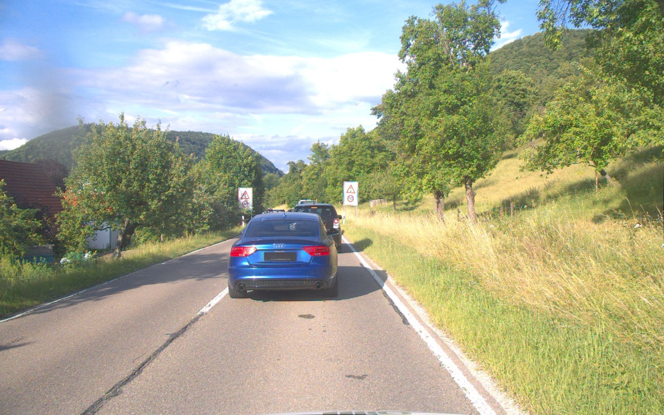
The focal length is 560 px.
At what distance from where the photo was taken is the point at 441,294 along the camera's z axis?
897 centimetres

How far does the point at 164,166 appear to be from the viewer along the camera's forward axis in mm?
26933

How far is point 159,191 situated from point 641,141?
72.2ft

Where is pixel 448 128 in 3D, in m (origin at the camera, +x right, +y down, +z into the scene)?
(4.04, -2.63, 20.36)

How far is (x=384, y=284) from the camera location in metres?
11.0

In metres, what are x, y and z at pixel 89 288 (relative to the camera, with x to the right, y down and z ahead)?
(-5.20, 1.68, 11.70)

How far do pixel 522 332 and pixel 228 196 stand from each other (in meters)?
46.1

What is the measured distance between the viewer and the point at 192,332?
22.9 feet

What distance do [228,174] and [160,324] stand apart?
1868 inches

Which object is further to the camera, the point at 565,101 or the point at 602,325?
the point at 565,101

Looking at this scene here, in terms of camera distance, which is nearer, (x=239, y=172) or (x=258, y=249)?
(x=258, y=249)

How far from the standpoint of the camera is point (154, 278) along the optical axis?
12.6 meters

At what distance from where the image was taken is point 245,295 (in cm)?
905

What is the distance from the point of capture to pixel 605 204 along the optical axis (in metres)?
17.9

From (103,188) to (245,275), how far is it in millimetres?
18543

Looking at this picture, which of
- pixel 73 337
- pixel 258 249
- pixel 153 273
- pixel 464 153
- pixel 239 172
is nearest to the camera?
pixel 73 337

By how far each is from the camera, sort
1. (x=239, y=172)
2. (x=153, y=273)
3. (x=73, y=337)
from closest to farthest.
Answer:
(x=73, y=337) < (x=153, y=273) < (x=239, y=172)

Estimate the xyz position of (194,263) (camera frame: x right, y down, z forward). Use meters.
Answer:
(-4.11, 1.62, 16.09)

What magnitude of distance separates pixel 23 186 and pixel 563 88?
43454mm

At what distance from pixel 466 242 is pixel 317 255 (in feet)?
15.8

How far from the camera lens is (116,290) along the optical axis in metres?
10.8

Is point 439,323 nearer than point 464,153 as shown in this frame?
Yes

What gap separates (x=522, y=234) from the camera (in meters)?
11.0
